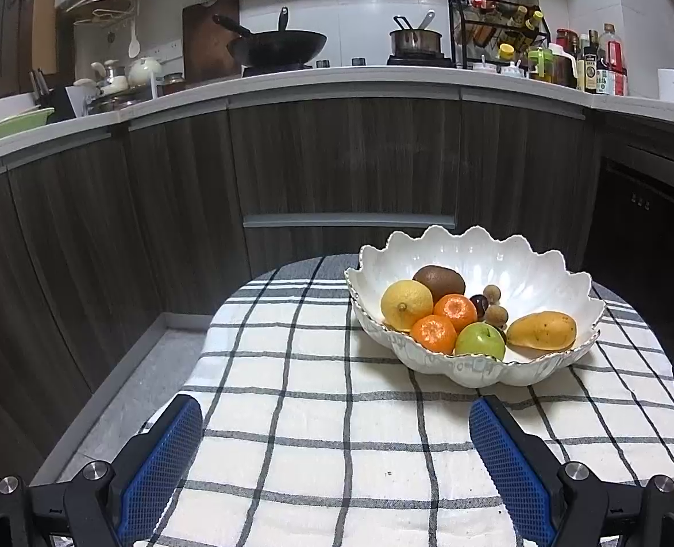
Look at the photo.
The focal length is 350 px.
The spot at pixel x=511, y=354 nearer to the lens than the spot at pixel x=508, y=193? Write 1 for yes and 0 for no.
1
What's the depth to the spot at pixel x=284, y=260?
~102.4 centimetres
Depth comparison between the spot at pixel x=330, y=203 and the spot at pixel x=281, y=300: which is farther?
the spot at pixel x=330, y=203
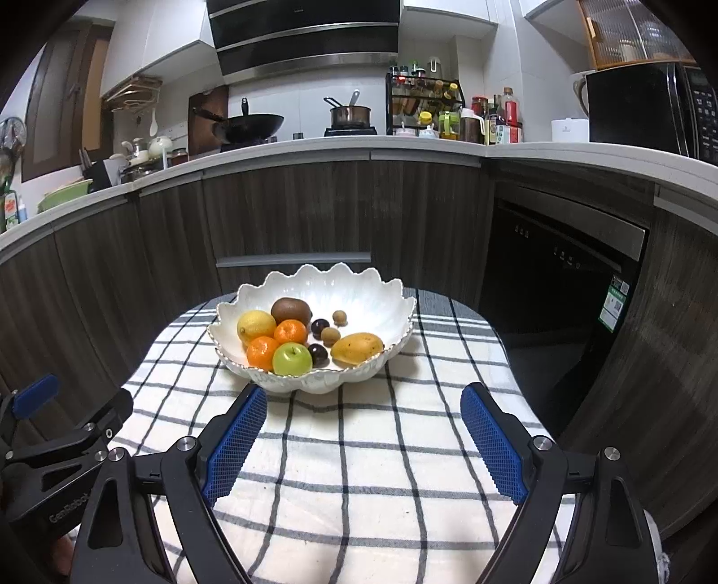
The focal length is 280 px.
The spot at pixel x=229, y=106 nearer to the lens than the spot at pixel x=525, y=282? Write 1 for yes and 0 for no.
0
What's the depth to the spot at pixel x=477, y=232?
~86.2 centimetres
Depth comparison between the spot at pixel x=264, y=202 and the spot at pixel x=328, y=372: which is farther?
the spot at pixel x=264, y=202
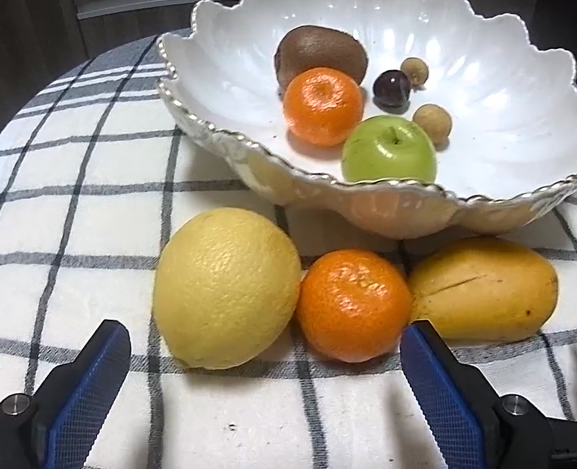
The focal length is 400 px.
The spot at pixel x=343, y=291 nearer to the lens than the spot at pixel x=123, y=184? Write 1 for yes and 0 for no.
1
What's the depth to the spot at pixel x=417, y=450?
~13.3 centimetres
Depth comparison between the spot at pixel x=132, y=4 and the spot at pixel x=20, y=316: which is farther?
the spot at pixel x=132, y=4
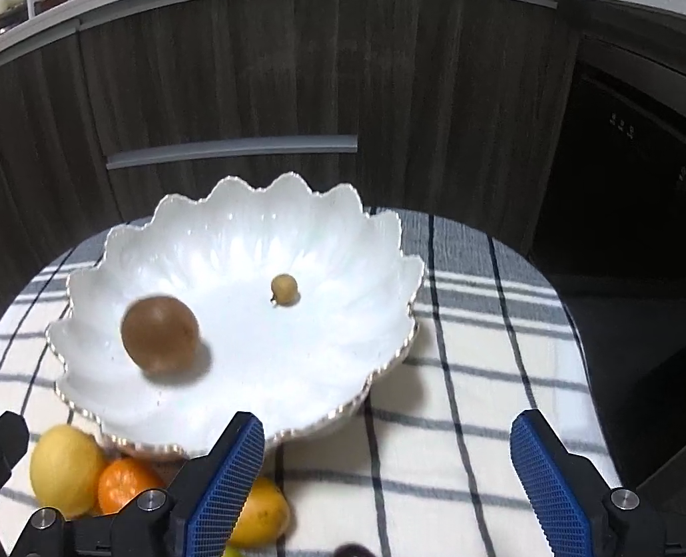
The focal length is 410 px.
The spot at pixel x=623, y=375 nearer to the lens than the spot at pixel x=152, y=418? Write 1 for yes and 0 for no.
0
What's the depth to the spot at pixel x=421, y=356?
~30.7 centimetres
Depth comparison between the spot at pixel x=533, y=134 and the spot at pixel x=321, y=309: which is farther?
the spot at pixel x=533, y=134
